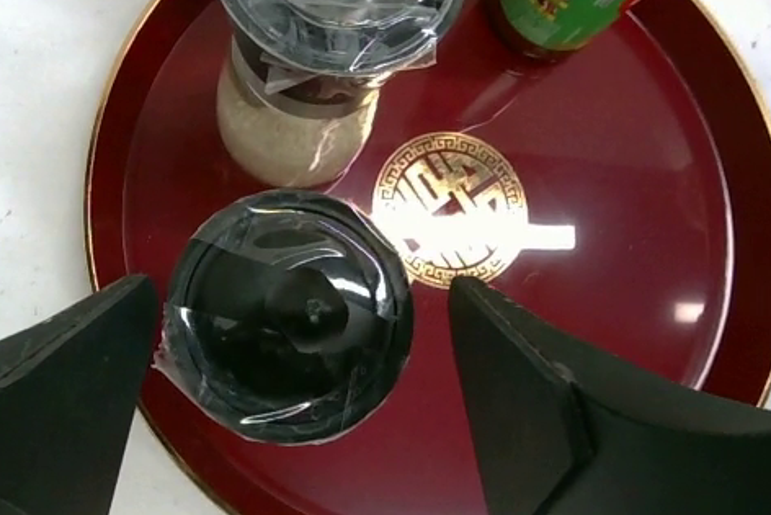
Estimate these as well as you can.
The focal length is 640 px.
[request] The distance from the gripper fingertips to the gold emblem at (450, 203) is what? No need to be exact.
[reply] 15 cm
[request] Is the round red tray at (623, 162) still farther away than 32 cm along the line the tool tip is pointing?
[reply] nope
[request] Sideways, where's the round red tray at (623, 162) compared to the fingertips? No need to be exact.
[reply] 15 cm to the right
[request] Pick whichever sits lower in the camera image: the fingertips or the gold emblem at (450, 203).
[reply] the fingertips
